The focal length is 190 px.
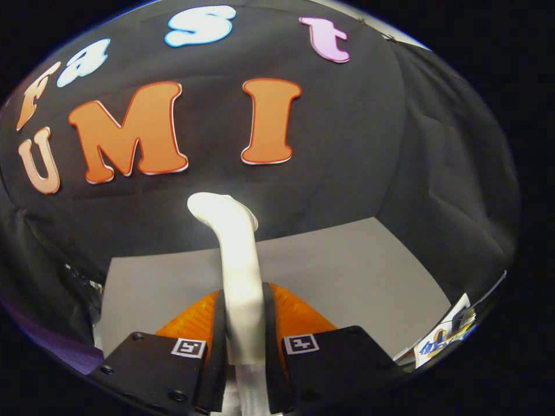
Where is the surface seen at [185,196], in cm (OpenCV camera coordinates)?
(-28.3, -4.3, 54.0)

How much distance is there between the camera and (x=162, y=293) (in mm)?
186

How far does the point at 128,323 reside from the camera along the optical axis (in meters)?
0.132

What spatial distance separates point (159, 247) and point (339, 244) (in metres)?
0.635

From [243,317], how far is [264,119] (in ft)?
1.756

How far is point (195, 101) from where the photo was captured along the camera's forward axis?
38.4 centimetres

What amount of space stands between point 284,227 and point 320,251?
461mm

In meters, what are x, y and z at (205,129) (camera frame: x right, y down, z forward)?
(-0.184, -0.247, 0.442)

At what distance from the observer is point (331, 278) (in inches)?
9.93

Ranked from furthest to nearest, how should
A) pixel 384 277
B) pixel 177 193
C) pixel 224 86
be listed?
1. pixel 177 193
2. pixel 224 86
3. pixel 384 277

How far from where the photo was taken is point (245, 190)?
604 millimetres

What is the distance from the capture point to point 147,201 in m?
0.497

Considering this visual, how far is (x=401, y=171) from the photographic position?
0.743 metres

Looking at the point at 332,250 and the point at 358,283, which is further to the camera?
the point at 332,250

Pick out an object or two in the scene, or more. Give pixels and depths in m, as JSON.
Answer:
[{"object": "grey tabletop", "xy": [351, 271], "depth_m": 0.266}, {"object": "white garment steamer", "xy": [233, 248], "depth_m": 0.132}]

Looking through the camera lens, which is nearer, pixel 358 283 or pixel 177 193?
pixel 358 283

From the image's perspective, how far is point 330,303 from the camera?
0.214 meters

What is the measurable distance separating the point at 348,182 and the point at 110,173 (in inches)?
33.34
